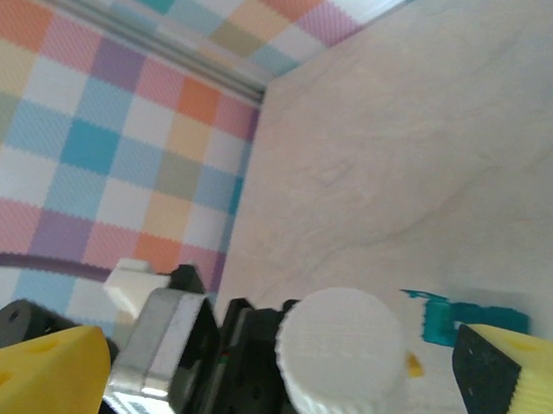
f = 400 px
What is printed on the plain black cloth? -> The cloth isn't plain black; it has multicoloured checks.
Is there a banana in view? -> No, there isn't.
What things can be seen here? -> A checked cloth, a pale marbled surface, a round white cap, a teal object, yellow and black gripper fingers, and some black and silver parts.
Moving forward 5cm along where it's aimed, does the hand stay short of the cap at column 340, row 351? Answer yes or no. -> No
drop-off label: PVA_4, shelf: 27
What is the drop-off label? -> PVA_4
